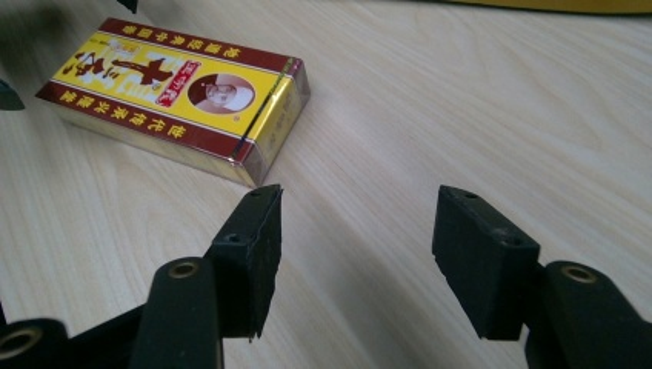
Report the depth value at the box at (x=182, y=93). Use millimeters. 152
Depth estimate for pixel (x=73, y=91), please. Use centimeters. 16.1
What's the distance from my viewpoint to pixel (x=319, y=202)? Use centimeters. 14.8
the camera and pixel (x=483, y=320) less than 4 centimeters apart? No.
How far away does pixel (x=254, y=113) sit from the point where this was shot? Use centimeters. 14.2
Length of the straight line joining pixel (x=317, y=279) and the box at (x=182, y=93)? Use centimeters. 10.3
